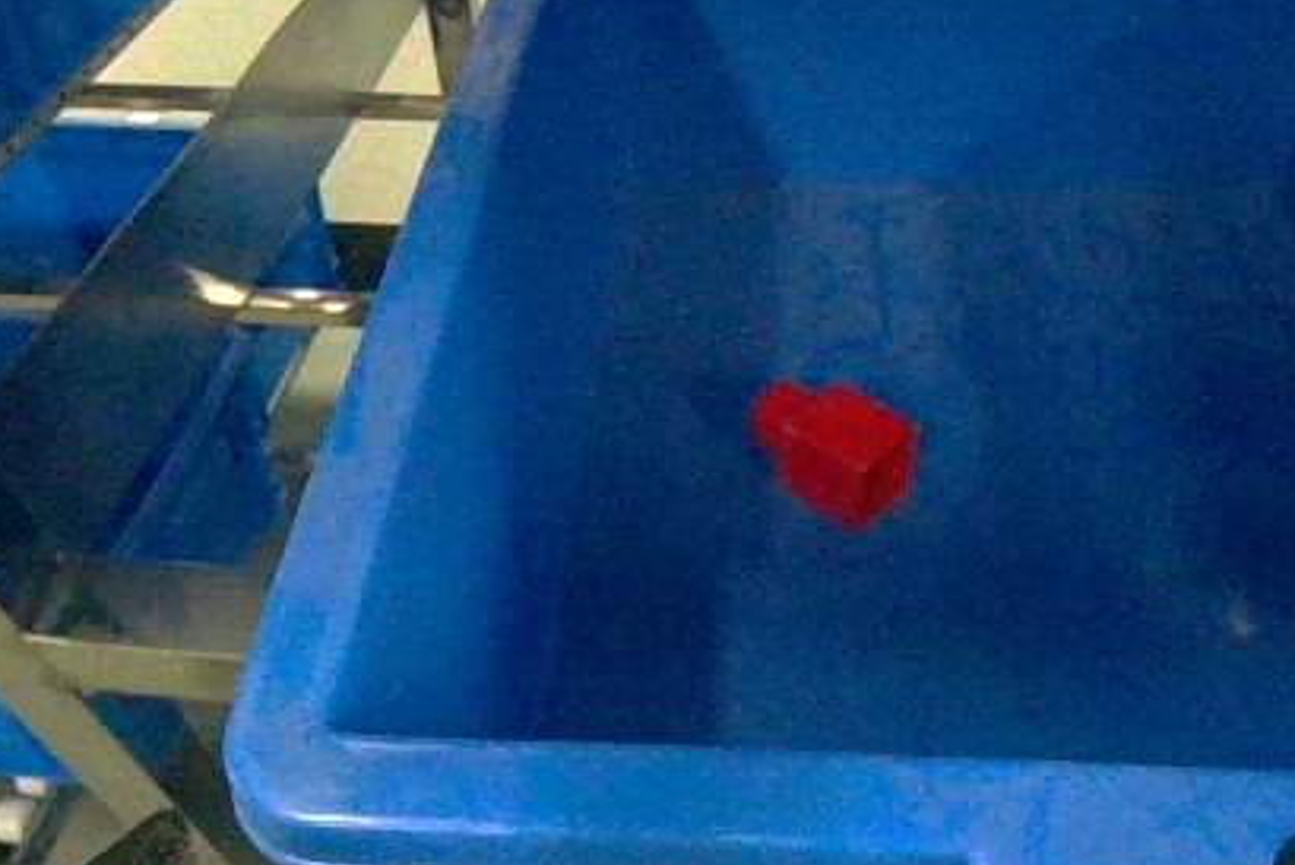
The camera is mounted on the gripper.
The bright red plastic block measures 43 mm across.
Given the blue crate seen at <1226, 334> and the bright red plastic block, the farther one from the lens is the blue crate.
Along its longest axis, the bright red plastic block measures 62 mm.
